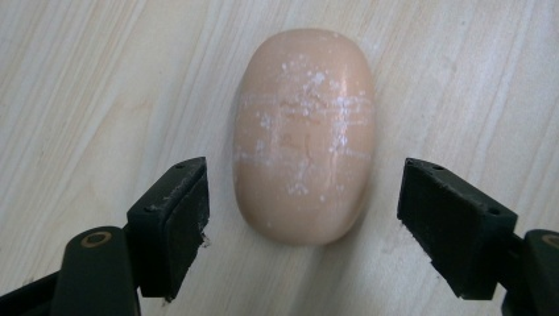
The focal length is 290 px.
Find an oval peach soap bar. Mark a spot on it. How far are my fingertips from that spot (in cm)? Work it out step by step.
Where the fingertips would meet: pixel (304, 177), depth ≈ 11.4 cm
Oval peach soap bar: pixel (305, 128), depth ≈ 11.1 cm
Ahead = object depth - fingertip depth = 11.1 - 11.4 = -0.3 cm
Right of the fingertips ≈ 0.0 cm
Down from the fingertips ≈ -1.9 cm
Total distance = √(ahead² + right² + down²) = √((-0.3)² + 0.0² + (-1.9)²) = 1.9 cm
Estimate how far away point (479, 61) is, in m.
0.13
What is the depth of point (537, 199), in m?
0.12
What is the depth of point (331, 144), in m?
0.11
